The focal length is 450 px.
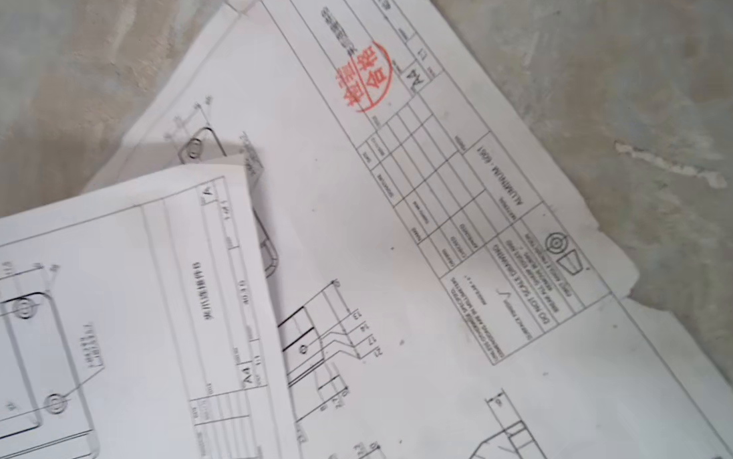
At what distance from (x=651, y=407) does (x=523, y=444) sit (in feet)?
0.119

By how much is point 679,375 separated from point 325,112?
138 millimetres

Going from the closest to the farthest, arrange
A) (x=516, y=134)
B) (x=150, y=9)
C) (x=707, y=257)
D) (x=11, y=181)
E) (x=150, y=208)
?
(x=707, y=257) < (x=516, y=134) < (x=150, y=208) < (x=150, y=9) < (x=11, y=181)

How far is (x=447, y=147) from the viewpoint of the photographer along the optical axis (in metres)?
0.157

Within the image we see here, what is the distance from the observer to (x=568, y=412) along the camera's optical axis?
13.4cm

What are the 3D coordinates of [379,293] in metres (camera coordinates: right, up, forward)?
(0.004, -0.022, 0.161)

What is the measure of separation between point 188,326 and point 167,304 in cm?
1.3

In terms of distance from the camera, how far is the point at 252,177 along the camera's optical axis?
187mm

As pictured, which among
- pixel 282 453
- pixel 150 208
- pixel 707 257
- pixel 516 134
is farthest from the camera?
pixel 150 208

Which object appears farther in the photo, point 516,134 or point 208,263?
point 208,263

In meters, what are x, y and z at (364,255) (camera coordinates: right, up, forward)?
(-0.001, -0.010, 0.165)

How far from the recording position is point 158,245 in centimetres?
19.0

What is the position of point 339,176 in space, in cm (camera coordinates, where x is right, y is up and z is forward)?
(-1.1, 1.8, 17.2)

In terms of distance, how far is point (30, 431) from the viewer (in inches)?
7.13

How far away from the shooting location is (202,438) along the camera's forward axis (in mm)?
183

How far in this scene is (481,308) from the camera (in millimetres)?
147

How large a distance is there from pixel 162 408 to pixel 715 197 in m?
0.209

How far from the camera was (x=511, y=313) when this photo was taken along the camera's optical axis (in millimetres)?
143

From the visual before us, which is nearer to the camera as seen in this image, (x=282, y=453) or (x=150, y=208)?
(x=282, y=453)

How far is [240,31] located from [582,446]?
0.194m

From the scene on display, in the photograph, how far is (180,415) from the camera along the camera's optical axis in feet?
0.612

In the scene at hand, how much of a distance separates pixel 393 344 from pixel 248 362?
63 mm

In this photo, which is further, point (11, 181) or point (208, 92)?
point (11, 181)
